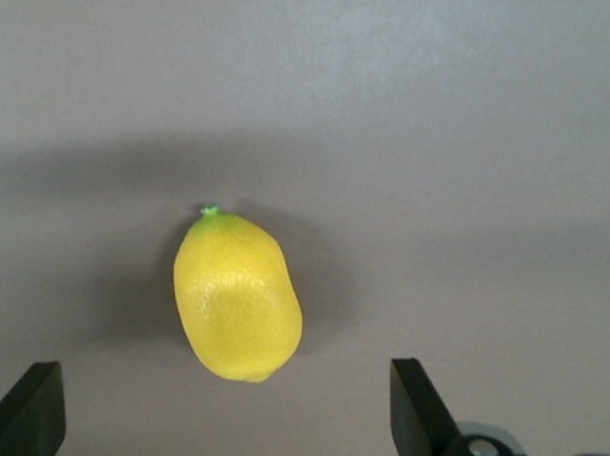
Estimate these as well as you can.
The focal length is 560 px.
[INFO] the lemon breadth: 56mm
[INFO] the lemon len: 92mm
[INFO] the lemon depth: 262mm
